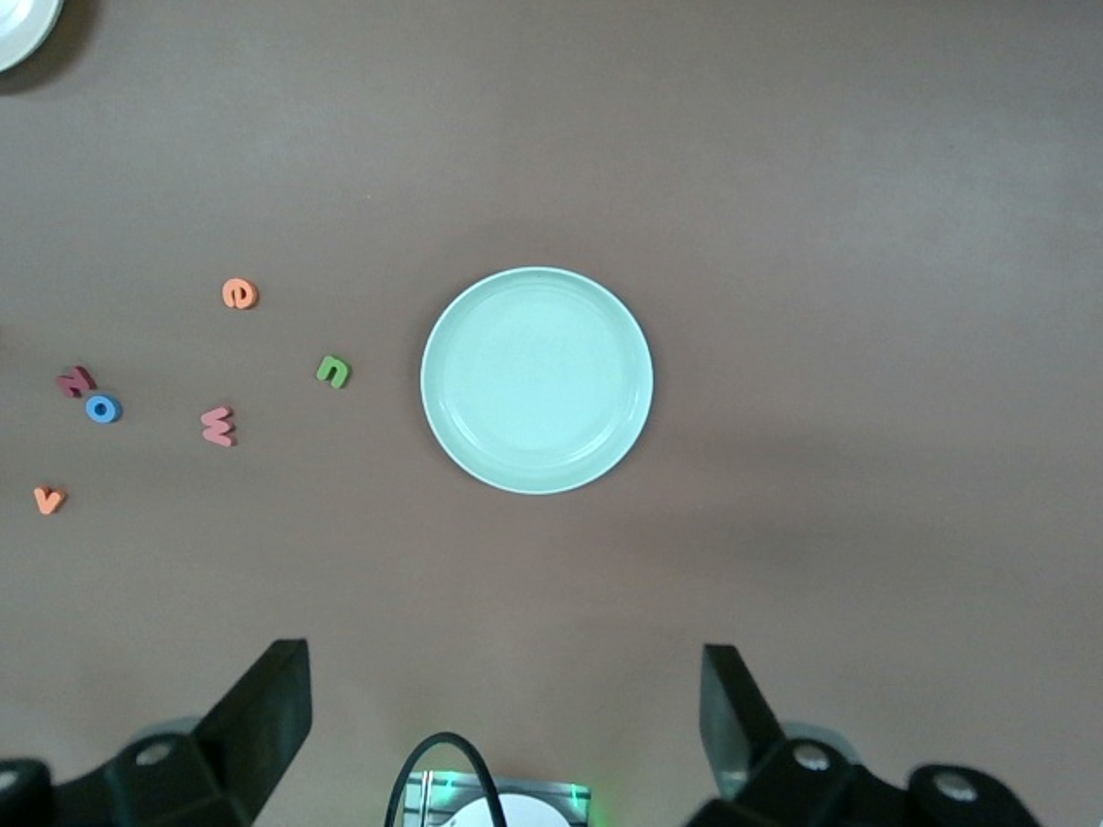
> will need to grip the round pale mint-green plate, how wide is it
Give it in cm. A rough figure will do.
20
> What's the depth of the round pale mint-green plate in this frame (cm)? A rough figure will do.
59
